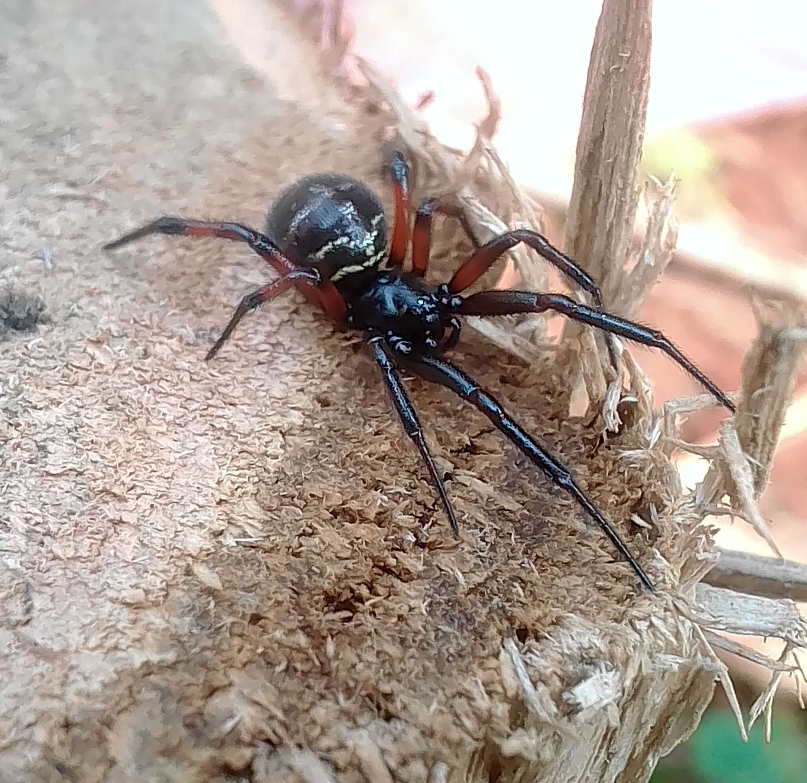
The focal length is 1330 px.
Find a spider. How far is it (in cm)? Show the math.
Pixel: (408, 307)
Endpoints: (157, 220), (733, 408)
Size in pixels = sqrt((733 - 157)^2 + (408 - 220)^2) = 606 px
Physical size: about 2.2 cm
Distance = focal length * physical size / size in pixels = 1330 * 2.2 / 606 = 4.8 cm
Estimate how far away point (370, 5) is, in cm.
7.4
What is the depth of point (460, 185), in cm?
4.8
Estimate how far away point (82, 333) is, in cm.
4.4
